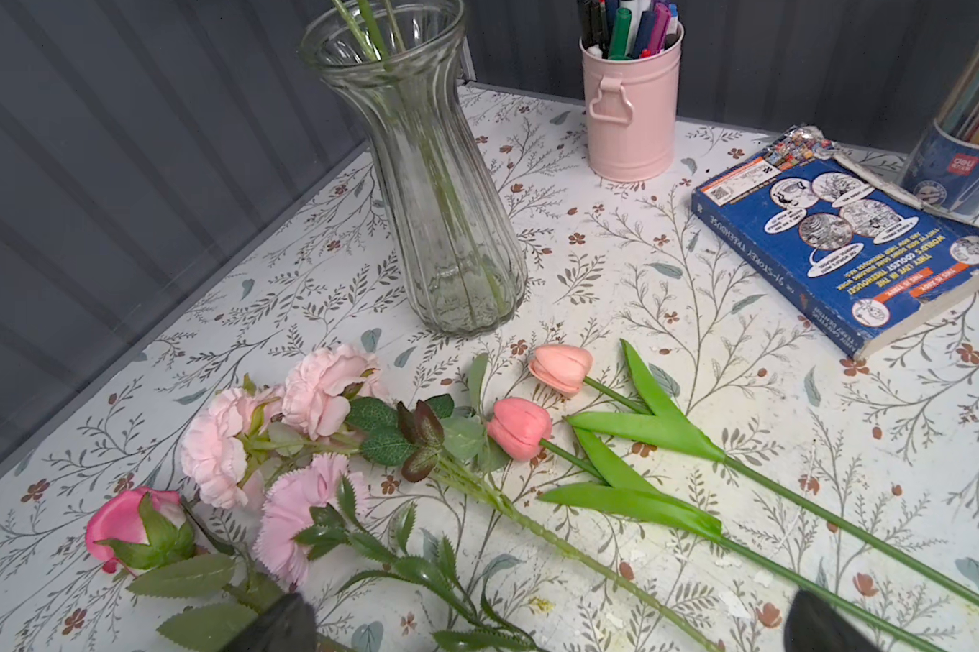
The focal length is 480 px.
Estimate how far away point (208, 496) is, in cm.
30.8
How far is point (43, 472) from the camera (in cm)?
38.5
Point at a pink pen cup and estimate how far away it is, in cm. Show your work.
Location: (628, 88)
Edge pixels: (633, 60), (640, 180)
Size in pixels = sqrt((640 - 633)^2 + (180 - 60)^2) = 120 px
Physical size ≈ 10.7 cm
Depth = focal length * physical size / size in pixels = 480 * 10.7 / 120 = 42.8 cm
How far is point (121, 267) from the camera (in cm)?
45.5
